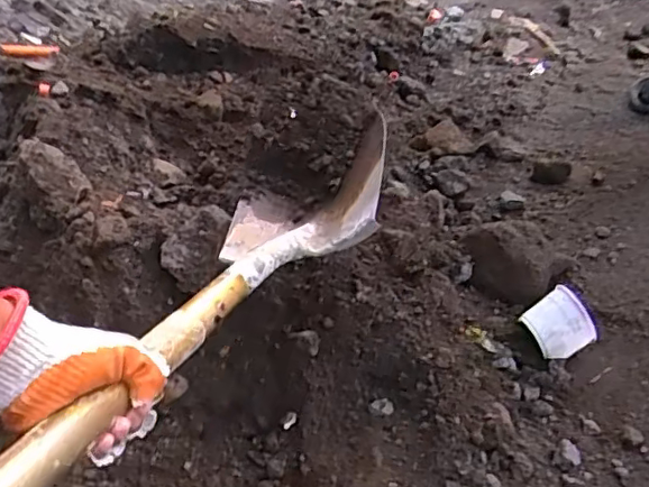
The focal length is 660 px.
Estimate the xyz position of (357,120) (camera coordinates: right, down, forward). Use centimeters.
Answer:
(4.4, -16.2, 86.7)

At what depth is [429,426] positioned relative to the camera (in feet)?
2.935

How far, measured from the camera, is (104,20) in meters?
1.544

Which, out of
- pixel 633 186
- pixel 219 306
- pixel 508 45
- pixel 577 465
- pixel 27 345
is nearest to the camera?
pixel 27 345

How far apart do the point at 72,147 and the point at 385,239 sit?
20.22 inches

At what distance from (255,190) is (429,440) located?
0.417m

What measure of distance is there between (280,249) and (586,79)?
43.30 inches

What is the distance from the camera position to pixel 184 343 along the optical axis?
0.551 metres

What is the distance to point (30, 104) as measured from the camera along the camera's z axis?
113.7 centimetres

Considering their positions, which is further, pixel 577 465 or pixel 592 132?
pixel 592 132

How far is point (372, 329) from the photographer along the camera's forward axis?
37.24 inches

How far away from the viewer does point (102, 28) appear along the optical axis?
1522mm

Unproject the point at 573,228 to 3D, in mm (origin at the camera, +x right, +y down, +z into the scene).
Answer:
(445, -27, 1179)

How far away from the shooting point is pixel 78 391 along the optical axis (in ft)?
1.478

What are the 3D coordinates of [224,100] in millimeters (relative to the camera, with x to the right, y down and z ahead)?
(-196, -280, 1286)

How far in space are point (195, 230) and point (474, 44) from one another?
1.081 meters

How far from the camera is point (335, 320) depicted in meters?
0.930

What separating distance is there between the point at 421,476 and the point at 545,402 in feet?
0.715

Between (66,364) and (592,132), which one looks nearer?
(66,364)

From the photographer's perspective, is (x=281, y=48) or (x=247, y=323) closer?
(x=247, y=323)

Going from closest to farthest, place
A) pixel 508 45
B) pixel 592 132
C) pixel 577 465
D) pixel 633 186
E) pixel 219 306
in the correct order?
pixel 219 306
pixel 577 465
pixel 633 186
pixel 592 132
pixel 508 45

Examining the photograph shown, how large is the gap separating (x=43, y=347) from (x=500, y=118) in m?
1.205

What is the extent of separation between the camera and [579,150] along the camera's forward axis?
4.380ft
